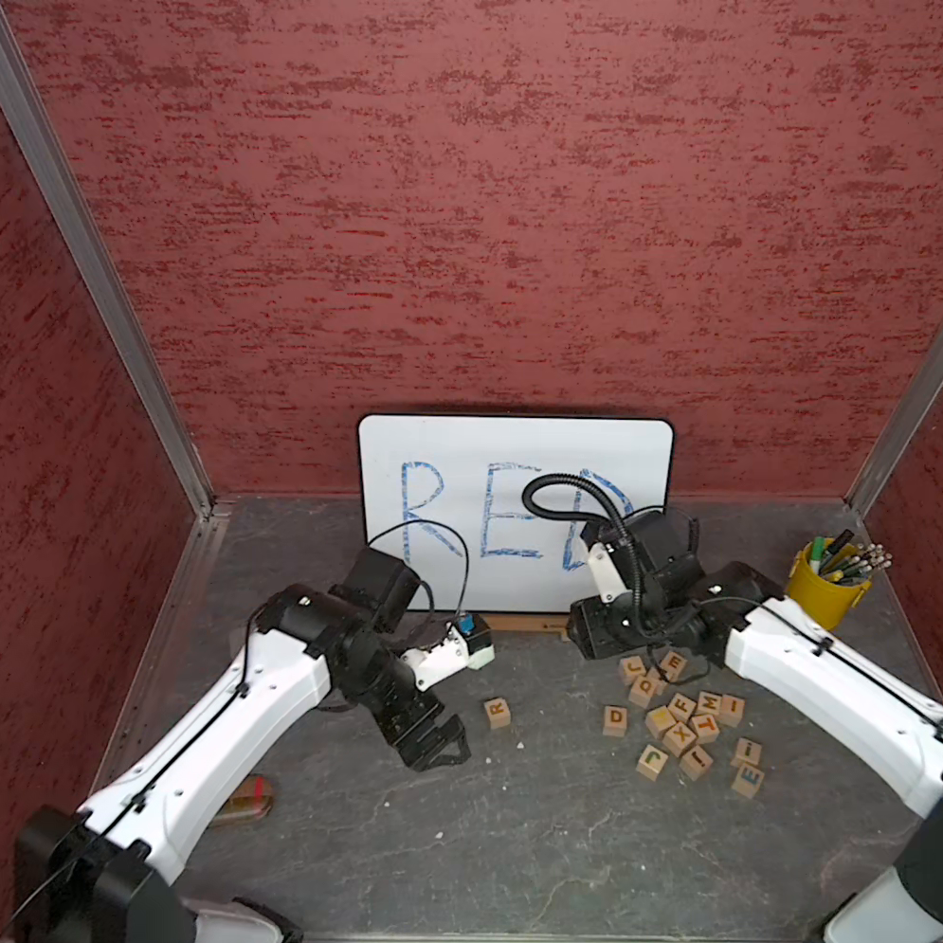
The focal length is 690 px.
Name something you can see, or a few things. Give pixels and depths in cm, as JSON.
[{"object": "wooden block purple i", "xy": [697, 760], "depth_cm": 90.1}, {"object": "wooden block green J", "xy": [652, 758], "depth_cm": 90.0}, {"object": "wooden block blue E", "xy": [747, 779], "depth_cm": 88.6}, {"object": "wooden block letter X", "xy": [678, 739], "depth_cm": 91.5}]
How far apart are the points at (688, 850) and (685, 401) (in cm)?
66.8
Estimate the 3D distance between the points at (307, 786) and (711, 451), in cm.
83.9
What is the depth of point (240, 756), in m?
0.478
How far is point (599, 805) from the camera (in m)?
0.890
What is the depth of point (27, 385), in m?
0.817
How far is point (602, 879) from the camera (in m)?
0.833
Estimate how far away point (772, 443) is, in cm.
117.2
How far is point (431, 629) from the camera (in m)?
0.681
